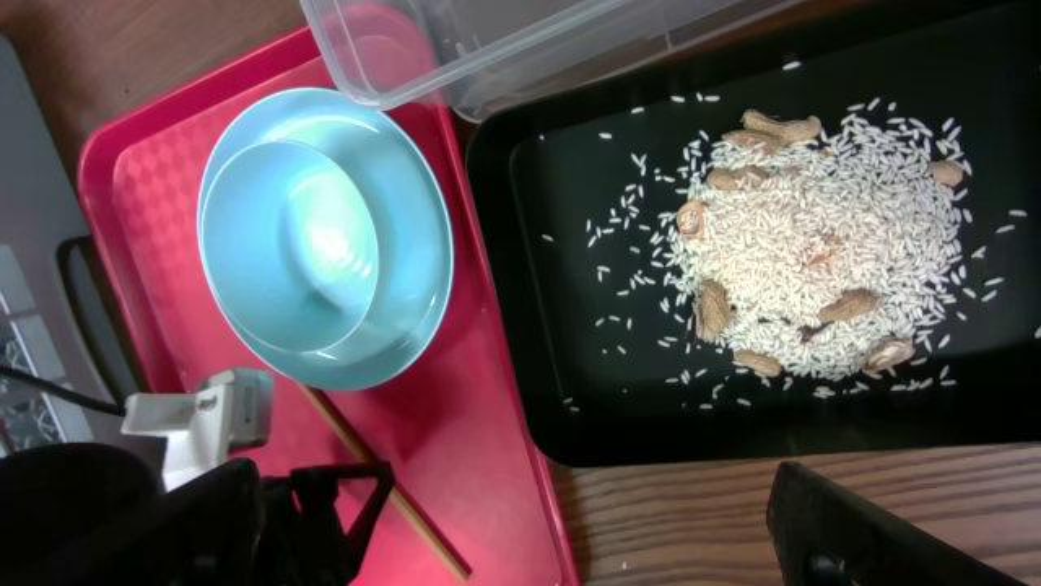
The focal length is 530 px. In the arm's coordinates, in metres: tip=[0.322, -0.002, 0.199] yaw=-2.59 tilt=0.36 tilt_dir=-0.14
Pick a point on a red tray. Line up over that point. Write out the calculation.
Red tray: pixel (439, 420)
Spot straight below the gripper: (623, 285)
Error right in the image ≈ -0.113 m
Error up in the image ≈ -0.098 m
Image right, in the arm's axes = (cos(yaw), sin(yaw)) = (cos(-2.59), sin(-2.59)) = (-0.852, -0.524)
Image up, in the arm's axes = (-sin(yaw), cos(yaw)) = (0.524, -0.852)
Move = error right × image right + error up × image up = -0.113 × (-0.852, -0.524) + (-0.098) × (0.524, -0.852) = (0.045, 0.143) m
Goal = tip + move = (0.322, -0.002) + (0.045, 0.143) = (0.367, 0.141) m
Distance to move = √(0.045² + 0.143²) = 0.150 m
Lined up before the move (within 0.02 m)? 0.150 ≥ 0.02, so no
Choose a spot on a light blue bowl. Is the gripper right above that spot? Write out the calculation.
Light blue bowl: pixel (309, 116)
Spot straight below the gripper: (623, 285)
Error right in the image ≈ -0.188 m
Error up in the image ≈ 0.092 m
Image right, in the arm's axes = (cos(yaw), sin(yaw)) = (cos(-2.59), sin(-2.59)) = (-0.852, -0.524)
Image up, in the arm's axes = (-sin(yaw), cos(yaw)) = (0.524, -0.852)
Move = error right × image right + error up × image up = -0.188 × (-0.852, -0.524) + 0.092 × (0.524, -0.852) = (0.208, 0.020) m
Goal = tip + move = (0.322, -0.002) + (0.208, 0.020) = (0.530, 0.018) m
Distance to move = √(0.208² + 0.020²) = 0.209 m
Lined up (within 0.02 m)? 0.209 ≥ 0.02, so no
